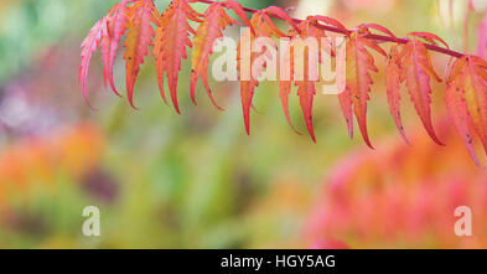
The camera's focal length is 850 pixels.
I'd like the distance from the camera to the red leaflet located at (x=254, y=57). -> 54.9 centimetres
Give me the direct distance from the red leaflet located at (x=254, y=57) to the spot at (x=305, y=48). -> 3.3 centimetres
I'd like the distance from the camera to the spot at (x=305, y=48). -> 55.2 centimetres
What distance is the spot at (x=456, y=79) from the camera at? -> 56.9 centimetres
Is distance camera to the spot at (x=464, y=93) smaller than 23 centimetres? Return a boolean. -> false
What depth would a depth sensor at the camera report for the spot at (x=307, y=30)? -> 55.7 centimetres
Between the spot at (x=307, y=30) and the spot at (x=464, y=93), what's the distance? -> 11.2 centimetres
